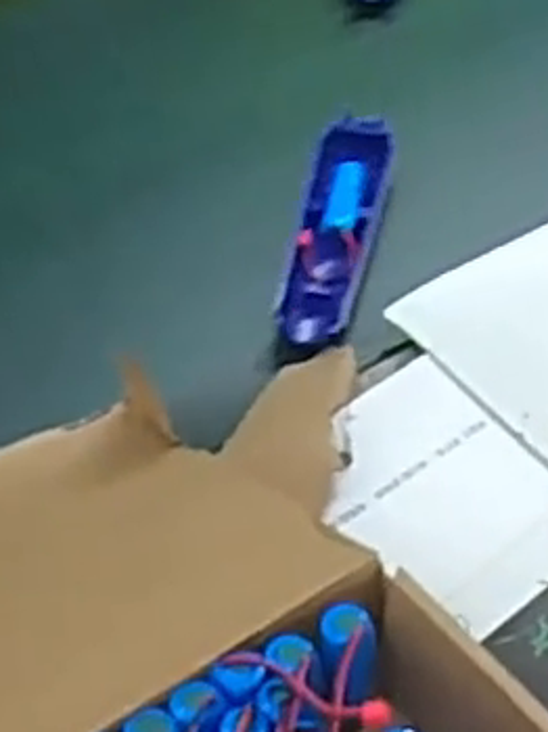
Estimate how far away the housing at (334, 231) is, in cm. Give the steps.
Opposite edges: (366, 116), (309, 347)
Physical size ≈ 11.3 cm
Apparent size = sqrt((366 - 309)^2 + (347 - 116)^2) = 238 px
Focal length ≈ 1310 px
Depth = focal length * physical size / apparent size = 1310 * 11.3 / 238 = 62.2 cm
